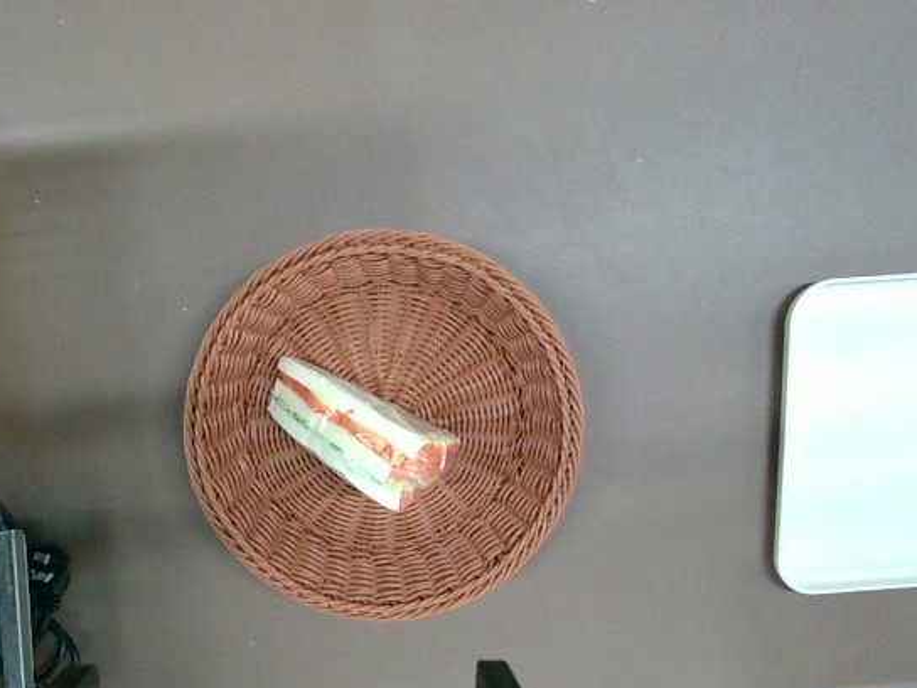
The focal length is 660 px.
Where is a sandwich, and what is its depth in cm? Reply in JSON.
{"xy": [363, 432], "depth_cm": 42.8}
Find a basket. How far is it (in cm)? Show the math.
Location: (513, 338)
Edge pixels: (182, 424), (584, 424)
Size in the image = 584 - 182 = 402 px
Physical size: about 29.3 cm
Distance from the camera = focal length * physical size / size in the image = 660 * 29.3 / 402 = 48.1 cm
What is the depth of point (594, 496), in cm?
54.9
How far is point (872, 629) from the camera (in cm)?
57.3
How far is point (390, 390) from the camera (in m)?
0.513
